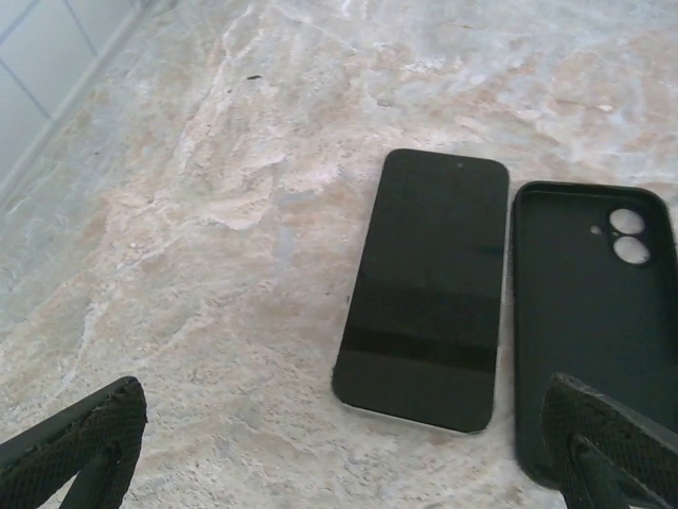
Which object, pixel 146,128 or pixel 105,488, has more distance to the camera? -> pixel 146,128
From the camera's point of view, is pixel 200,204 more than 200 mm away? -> yes
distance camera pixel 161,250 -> About 229 mm.
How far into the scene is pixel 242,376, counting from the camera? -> Its depth is about 192 mm.
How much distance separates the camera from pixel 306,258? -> Looks like 221 mm.
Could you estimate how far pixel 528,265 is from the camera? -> Looks like 206 mm.
